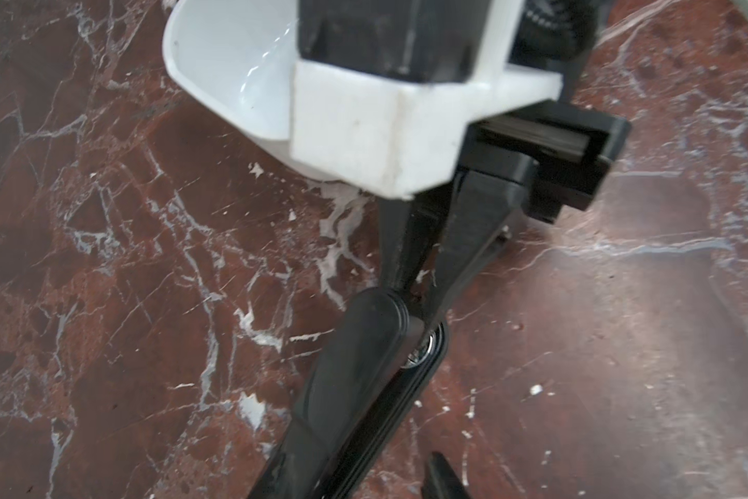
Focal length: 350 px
**Which way to the glossy white tray at (209, 60) from the tool tip, left or right? Answer in JSON.**
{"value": "left"}

**If the gripper moves 60 centimeters in the direction it points, is it still short of the glossy white tray at (209, 60), or not? Answer in JSON.**
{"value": false}

